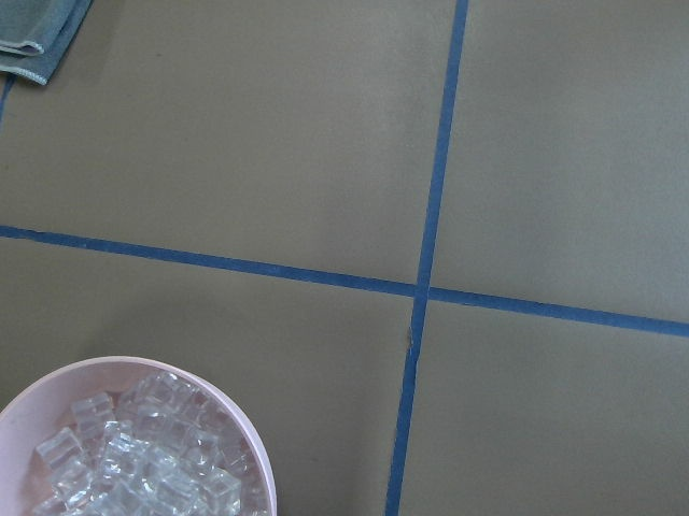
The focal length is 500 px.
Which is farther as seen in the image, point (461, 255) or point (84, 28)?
point (84, 28)

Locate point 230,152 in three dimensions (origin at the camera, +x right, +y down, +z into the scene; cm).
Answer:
(-9.9, -9.0, 43.1)

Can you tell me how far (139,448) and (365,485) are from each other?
0.542 feet

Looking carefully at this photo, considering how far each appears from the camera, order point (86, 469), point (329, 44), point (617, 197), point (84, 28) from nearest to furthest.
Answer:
point (86, 469) → point (617, 197) → point (329, 44) → point (84, 28)

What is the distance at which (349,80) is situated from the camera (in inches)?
16.94

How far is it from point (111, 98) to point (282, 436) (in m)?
0.334

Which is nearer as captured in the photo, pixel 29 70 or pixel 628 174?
pixel 628 174

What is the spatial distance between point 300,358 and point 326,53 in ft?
0.865

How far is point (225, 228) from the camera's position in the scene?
420 millimetres

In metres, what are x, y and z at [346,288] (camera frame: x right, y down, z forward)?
(0.000, 0.026, 0.401)

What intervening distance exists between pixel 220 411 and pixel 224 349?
0.066m

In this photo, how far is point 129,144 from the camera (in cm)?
44.2

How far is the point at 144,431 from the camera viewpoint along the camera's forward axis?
13.63 inches

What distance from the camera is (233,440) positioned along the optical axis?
13.24 inches

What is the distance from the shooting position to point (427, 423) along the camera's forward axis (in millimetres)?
379

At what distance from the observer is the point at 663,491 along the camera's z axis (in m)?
0.355

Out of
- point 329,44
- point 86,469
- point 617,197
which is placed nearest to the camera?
point 86,469

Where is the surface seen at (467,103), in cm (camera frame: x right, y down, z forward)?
(10.2, -12.8, 41.6)

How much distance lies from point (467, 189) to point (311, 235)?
0.436 ft

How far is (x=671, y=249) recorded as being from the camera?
0.381 meters

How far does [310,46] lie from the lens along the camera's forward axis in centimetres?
43.9

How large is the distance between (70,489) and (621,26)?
1.821ft
